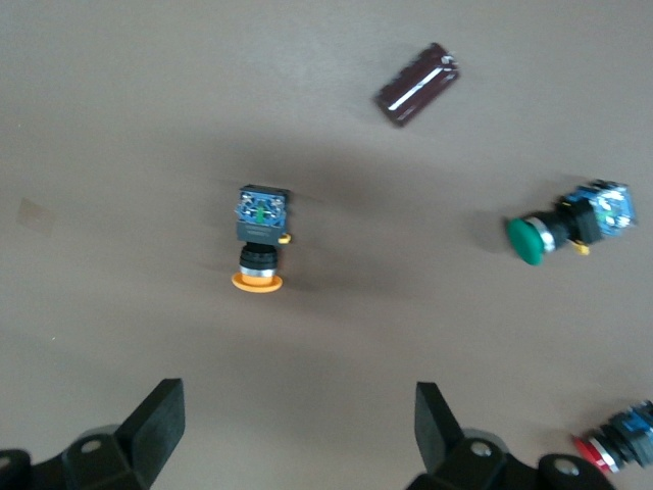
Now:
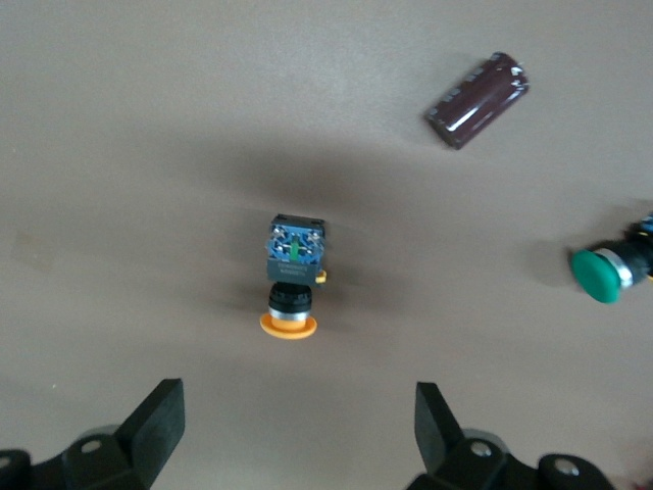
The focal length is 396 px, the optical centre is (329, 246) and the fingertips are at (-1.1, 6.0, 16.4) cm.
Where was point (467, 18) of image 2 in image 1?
[409, 13]
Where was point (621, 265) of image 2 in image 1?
[545, 231]
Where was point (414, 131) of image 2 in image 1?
[365, 111]
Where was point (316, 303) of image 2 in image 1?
[281, 263]
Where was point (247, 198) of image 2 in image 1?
[221, 170]
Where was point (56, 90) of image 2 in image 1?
[56, 73]
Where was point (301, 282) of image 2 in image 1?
[266, 242]
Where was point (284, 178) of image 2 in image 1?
[253, 152]
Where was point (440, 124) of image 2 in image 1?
[383, 104]
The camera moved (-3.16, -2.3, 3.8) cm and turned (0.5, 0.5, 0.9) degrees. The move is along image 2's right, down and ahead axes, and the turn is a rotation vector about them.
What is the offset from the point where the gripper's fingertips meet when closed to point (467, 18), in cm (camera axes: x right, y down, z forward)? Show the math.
Same point in image 1: (409, 13)
Lens distortion: small
Without the rotation = (409, 13) rotated by (-0.5, -0.5, -0.9) degrees = (401, 17)
Disparity in x = 401 - 467 = -66 px
Pixels from centre = 401 - 329 = 72 px
Depth = (focal length × move right - pixels from centre × move ahead) / disparity = (396 × (-3.16) - 72 × 3.8) / (-66) = (-1251.36 - 273.6) / (-66) = -1524.96 / (-66) = 23.1 cm
Right of the camera ≈ 8.2 cm
Down from the camera ≈ -13.5 cm
From the fingertips = (right, down, depth) - fingertips = (8.2, -13.5, 23.1) - (-1.1, 6.0, 16.4) = (9.3, -19.5, 6.7) cm
Would the fingertips close on that exact spot? no
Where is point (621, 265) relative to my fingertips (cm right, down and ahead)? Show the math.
Same point in image 1: (545, 231)
Lens distortion: small
Without the rotation = (545, 231) rotated by (-0.5, -0.5, -0.9) degrees = (540, 231)
Disparity in x = 540 - 621 = -81 px
Pixels from centre = 540 - 329 = 211 px
Depth = (focal length × move right - pixels from centre × move ahead) / disparity = (396 × (-3.16) - 211 × 3.8) / (-81) = (-1251.36 - 801.8) / (-81) = -2053.16 / (-81) = 25.3 cm
Right of the camera ≈ 18.9 cm
Down from the camera ≈ 1.3 cm
From the fingertips = (right, down, depth) - fingertips = (18.9, 1.3, 25.3) - (-1.1, 6.0, 16.4) = (20.0, -4.7, 8.9) cm
Would the fingertips close on that exact spot? no
